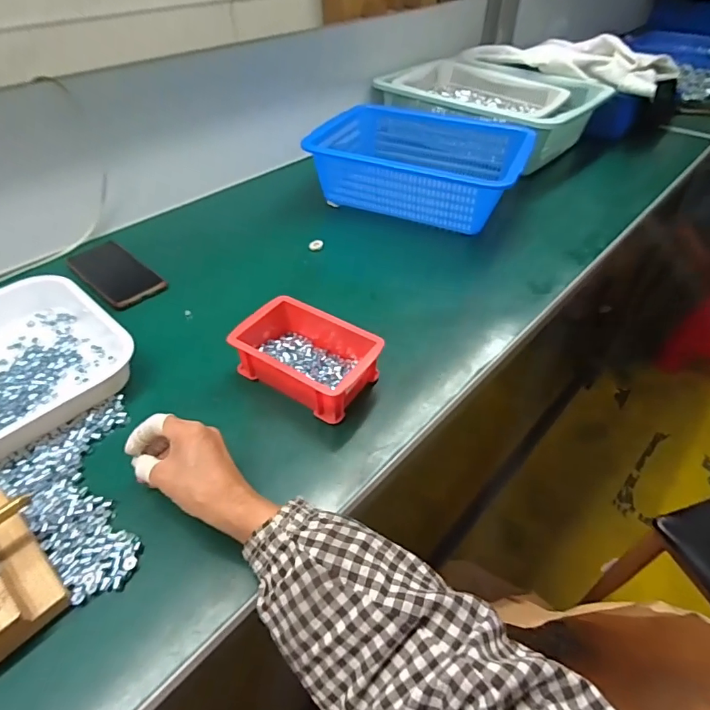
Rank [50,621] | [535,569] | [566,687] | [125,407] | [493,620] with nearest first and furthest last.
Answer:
[566,687], [493,620], [50,621], [125,407], [535,569]

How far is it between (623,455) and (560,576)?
1.670ft

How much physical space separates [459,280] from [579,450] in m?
1.01

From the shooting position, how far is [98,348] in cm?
55.8

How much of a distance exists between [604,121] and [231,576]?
1.17 metres

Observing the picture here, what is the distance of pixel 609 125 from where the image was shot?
105.0cm

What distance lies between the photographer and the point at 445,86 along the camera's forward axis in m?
1.15

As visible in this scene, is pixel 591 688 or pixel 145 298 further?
pixel 145 298

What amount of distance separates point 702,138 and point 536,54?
0.47 m

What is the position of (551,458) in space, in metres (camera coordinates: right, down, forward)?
(0.605, 0.316, 1.428)

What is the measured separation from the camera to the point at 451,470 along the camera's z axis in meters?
1.33

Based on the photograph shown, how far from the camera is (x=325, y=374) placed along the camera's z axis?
0.51m

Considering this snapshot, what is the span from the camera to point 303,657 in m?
0.32

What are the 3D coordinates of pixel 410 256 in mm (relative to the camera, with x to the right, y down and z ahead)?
(91, -161, 760)

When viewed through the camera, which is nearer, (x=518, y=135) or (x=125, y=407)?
(x=125, y=407)

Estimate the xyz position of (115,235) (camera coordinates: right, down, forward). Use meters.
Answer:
(-0.384, -0.191, 0.746)

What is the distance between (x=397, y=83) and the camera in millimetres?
1015

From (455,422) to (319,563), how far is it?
1066 millimetres

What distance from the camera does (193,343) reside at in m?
0.57

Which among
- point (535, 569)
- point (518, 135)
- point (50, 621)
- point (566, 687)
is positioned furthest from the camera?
point (535, 569)

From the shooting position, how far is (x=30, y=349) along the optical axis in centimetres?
55.3

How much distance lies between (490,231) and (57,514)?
2.343ft

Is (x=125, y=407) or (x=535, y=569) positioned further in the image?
(x=535, y=569)
